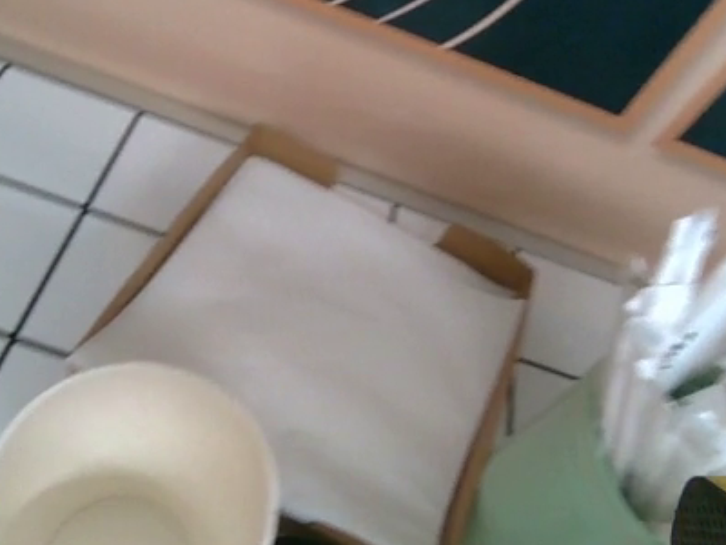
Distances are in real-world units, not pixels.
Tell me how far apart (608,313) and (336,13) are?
296 mm

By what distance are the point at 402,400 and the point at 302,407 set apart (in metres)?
0.059

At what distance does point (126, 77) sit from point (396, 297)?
26.7 centimetres

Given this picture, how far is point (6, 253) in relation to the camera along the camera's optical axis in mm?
412

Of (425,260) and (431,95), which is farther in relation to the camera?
(431,95)

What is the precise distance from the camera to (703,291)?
0.976 feet

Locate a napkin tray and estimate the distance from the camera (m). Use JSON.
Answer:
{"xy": [340, 335], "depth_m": 0.416}

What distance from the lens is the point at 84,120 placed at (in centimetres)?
48.7

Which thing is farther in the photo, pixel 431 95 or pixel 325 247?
pixel 431 95

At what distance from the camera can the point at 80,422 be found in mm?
224

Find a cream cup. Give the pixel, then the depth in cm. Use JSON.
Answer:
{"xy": [131, 535], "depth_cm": 32.5}

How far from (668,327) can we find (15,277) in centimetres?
34.3

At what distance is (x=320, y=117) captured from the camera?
0.536 meters

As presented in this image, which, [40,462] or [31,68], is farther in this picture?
[31,68]

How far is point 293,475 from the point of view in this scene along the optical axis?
34.7cm

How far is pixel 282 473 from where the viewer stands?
0.346 meters

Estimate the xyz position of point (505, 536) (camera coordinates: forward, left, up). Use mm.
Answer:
(338, -65, -121)

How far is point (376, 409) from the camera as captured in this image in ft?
1.301

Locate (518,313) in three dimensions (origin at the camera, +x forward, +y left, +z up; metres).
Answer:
(0.452, -0.095, -0.025)
